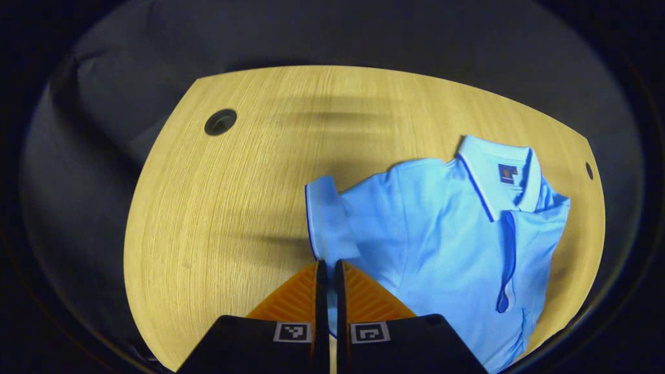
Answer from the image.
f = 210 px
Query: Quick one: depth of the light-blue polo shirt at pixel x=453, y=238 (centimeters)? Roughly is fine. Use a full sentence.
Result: The z-distance from the camera to the light-blue polo shirt at pixel x=453, y=238 is 20cm.
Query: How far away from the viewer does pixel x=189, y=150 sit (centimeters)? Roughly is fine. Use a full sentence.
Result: The z-distance from the camera to pixel x=189, y=150 is 27cm.
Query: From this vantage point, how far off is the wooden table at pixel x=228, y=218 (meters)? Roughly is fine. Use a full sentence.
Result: The depth of the wooden table at pixel x=228, y=218 is 0.23m.
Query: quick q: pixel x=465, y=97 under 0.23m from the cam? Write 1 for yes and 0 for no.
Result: 0
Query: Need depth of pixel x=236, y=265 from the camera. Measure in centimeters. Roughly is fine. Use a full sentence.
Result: Pixel x=236, y=265 has a depth from the camera of 21cm.
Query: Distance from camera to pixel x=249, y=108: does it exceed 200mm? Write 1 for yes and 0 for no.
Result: 1
